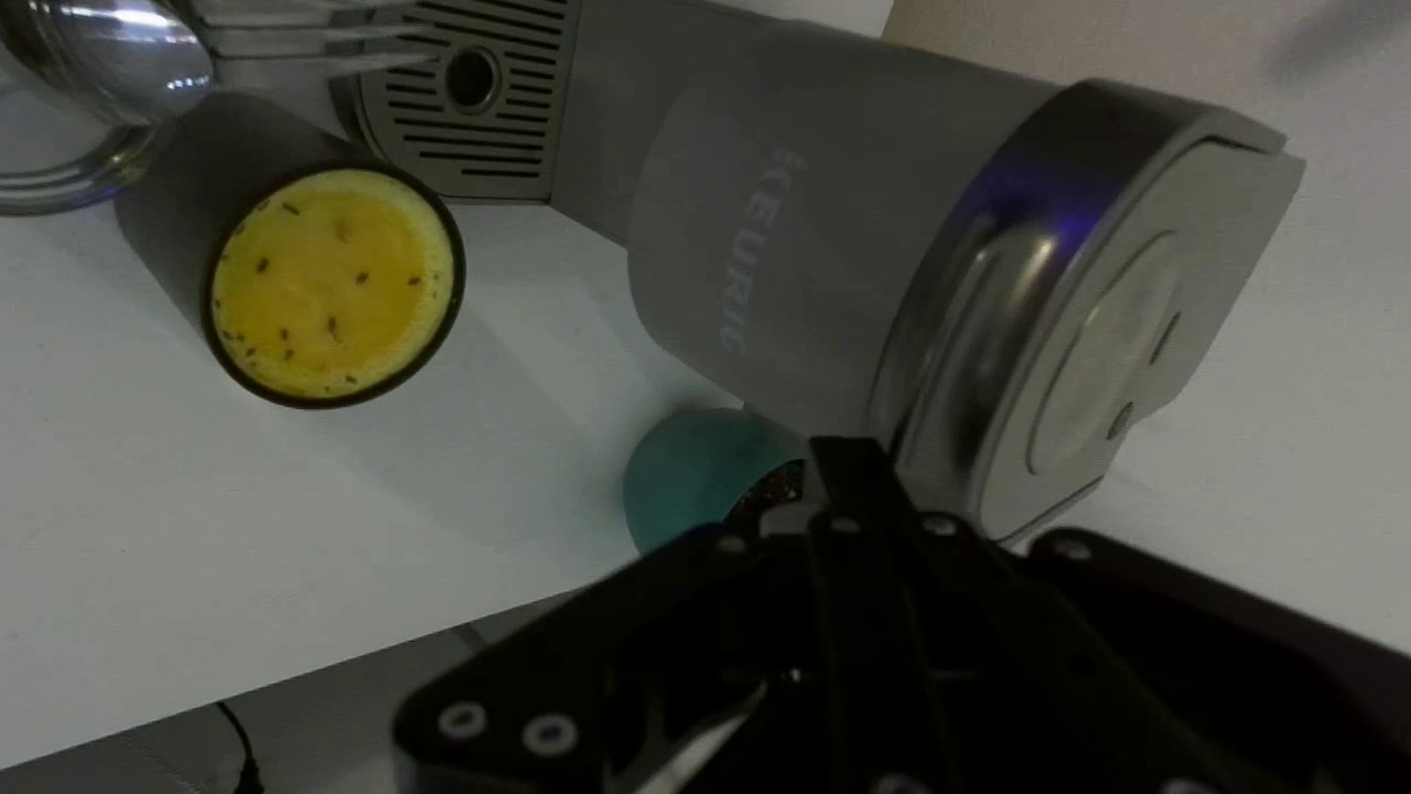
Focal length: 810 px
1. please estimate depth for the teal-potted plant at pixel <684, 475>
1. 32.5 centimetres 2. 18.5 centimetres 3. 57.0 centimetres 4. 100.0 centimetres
3. 57.0 centimetres
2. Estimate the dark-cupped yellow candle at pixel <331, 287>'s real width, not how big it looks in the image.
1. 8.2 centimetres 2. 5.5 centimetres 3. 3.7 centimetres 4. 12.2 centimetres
1. 8.2 centimetres
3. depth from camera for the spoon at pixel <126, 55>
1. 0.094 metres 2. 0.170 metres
2. 0.170 metres
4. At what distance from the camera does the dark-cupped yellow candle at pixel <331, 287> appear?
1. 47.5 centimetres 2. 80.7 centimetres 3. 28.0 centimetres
3. 28.0 centimetres
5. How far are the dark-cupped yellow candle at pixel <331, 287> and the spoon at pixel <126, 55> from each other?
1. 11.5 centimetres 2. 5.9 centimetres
1. 11.5 centimetres
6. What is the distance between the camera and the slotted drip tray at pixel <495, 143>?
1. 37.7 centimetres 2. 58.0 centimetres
1. 37.7 centimetres
